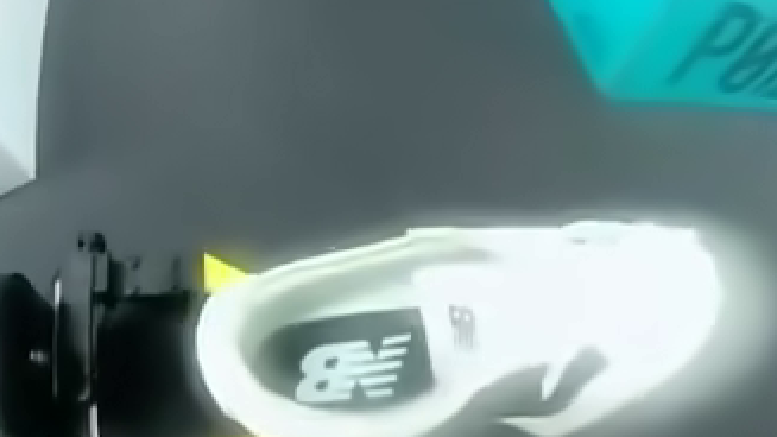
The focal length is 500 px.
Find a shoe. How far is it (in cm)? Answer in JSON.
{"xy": [531, 328], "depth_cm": 20.1}
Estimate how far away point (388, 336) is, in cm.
24.6
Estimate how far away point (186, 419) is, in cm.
25.6
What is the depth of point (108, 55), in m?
0.32
